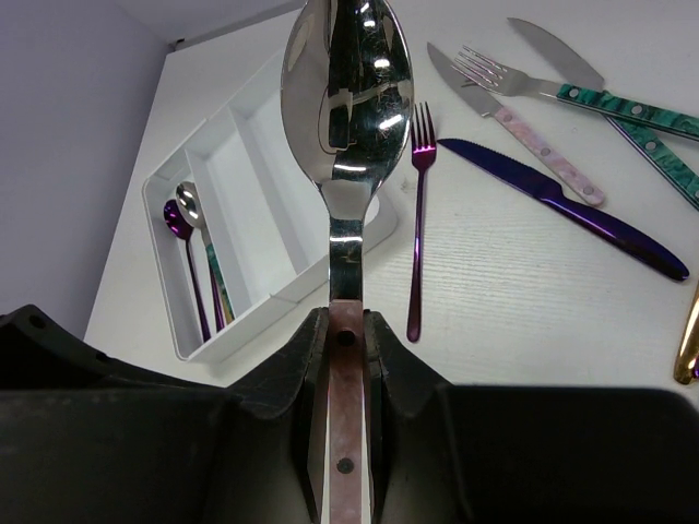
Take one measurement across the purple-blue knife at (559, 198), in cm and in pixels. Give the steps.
Physical size ≈ 19.8 cm
Edge pixels: (456, 138), (688, 274)
Apparent size = √((688 − 456)² + (274 − 138)²) = 269 px
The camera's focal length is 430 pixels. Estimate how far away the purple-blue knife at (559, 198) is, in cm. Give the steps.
Depth = focal length × physical size / apparent size = 430 × 19.8 / 269 = 31.7 cm
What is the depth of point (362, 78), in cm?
12.5
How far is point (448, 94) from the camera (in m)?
0.40
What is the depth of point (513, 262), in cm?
32.7
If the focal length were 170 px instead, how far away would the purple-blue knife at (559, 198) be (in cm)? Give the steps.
Depth = focal length × physical size / apparent size = 170 × 19.8 / 269 = 12.5 cm
